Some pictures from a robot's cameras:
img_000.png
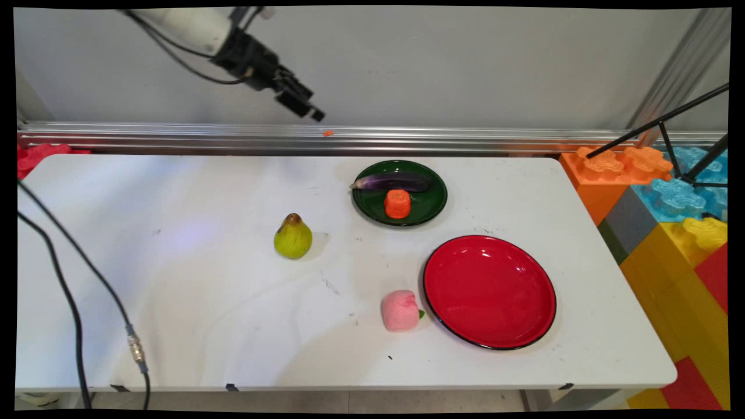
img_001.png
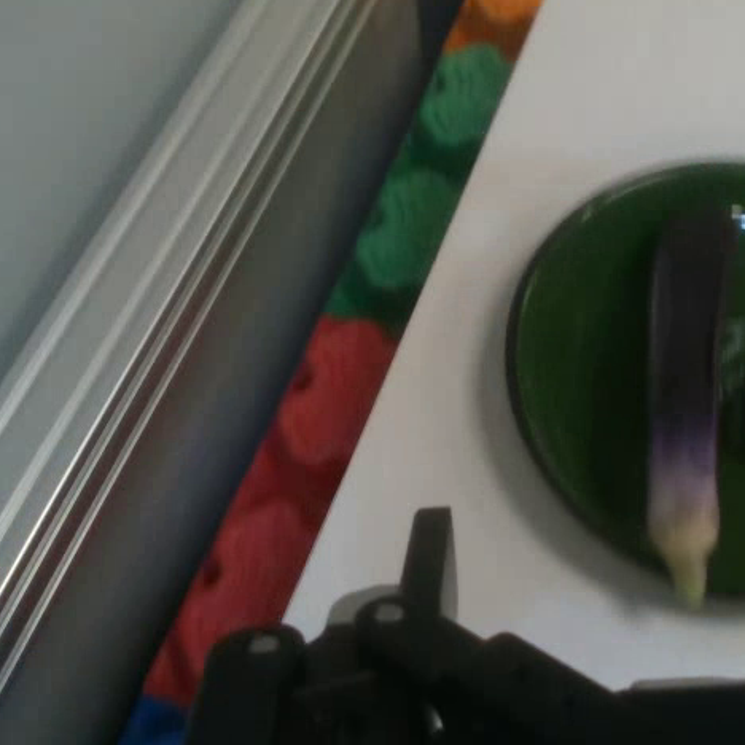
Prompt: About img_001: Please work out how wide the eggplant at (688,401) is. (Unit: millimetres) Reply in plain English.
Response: The estimated width of the eggplant at (688,401) is 30 millimetres.

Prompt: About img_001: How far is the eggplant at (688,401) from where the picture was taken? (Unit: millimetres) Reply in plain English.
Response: The distance from the camera to the eggplant at (688,401) is 419 millimetres.

